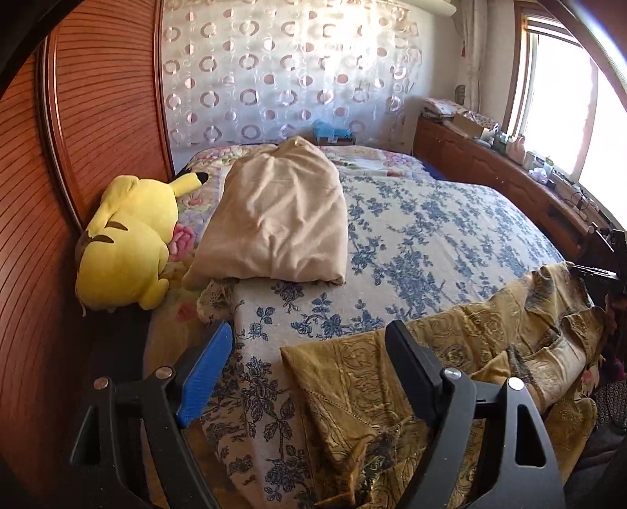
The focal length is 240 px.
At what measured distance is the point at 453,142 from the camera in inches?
59.05

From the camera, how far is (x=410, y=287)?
23.4 centimetres

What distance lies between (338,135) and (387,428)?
2.006 metres

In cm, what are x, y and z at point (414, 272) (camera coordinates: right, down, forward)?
(11.8, 1.0, 25.0)

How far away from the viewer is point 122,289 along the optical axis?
379 millimetres

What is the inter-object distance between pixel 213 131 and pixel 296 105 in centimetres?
69.1

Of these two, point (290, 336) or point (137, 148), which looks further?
point (137, 148)

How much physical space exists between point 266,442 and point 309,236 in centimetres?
18.8

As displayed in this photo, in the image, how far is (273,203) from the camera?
10.24 inches

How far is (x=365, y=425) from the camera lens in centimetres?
13.2

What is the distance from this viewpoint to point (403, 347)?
0.087m

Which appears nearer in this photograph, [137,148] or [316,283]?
[316,283]

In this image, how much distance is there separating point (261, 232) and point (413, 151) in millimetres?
2379

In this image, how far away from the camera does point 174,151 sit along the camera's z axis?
1640 mm

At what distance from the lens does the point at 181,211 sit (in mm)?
634

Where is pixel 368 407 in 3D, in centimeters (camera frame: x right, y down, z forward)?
(4.1, 9.8, 14.1)

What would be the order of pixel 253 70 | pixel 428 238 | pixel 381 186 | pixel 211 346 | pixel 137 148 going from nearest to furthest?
pixel 211 346 < pixel 428 238 < pixel 381 186 < pixel 137 148 < pixel 253 70

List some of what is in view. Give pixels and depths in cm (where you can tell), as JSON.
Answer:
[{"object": "wooden wardrobe", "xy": [59, 196]}, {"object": "folded beige garment", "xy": [278, 215], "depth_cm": 25.1}, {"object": "gold-brown patterned garment", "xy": [478, 340], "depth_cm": 16.8}, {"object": "blue floral cover", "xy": [423, 235], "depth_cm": 30.0}, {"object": "yellow plush toy", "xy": [125, 243], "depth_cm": 38.8}]
